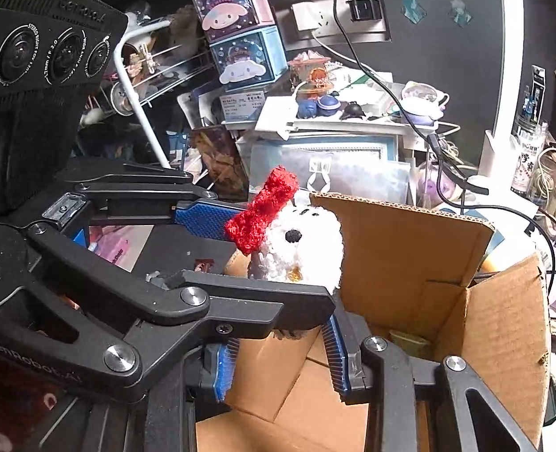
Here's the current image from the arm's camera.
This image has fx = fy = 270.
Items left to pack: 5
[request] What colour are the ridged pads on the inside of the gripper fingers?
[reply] Blue
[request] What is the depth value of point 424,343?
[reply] Looks like 0.233 m.
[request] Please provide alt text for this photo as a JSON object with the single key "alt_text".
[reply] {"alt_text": "Black robotic grippers with blue pads near a small crocheted toy, with an open box and a cluttered desk behind."}
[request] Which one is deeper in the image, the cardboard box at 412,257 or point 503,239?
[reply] Point 503,239 lies farther out.
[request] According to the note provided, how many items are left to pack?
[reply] 5 items
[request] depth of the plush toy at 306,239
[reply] Its depth is about 0.100 m.
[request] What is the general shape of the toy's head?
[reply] Roughly round
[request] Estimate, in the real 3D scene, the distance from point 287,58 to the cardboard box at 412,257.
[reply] About 0.448 m apart.
